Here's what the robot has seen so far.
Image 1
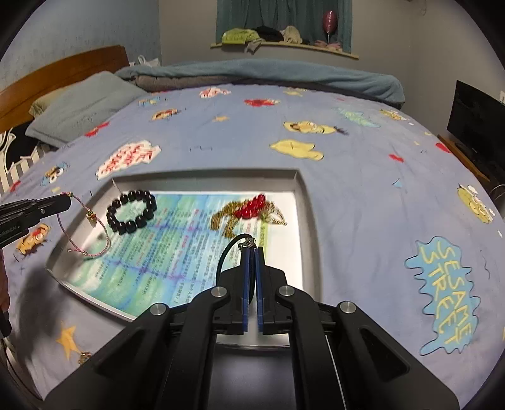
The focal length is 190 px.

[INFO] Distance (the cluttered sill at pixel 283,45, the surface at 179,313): 232.7 centimeters
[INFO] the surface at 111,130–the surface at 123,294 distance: 62.7 centimeters
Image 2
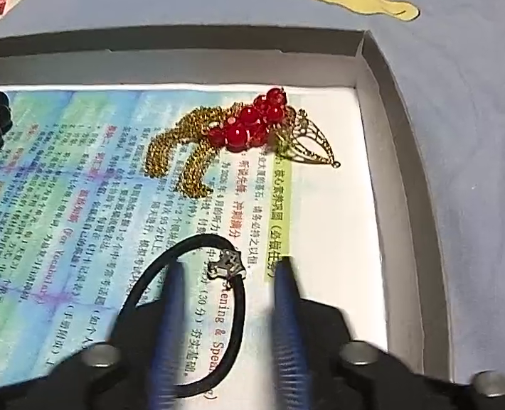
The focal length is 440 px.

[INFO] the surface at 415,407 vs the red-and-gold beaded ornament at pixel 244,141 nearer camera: the surface at 415,407
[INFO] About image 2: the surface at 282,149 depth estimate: 19.3 centimeters
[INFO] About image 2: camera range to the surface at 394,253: 14.6 centimeters
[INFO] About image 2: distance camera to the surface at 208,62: 21.4 centimeters
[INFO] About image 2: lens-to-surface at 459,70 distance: 23.8 centimeters
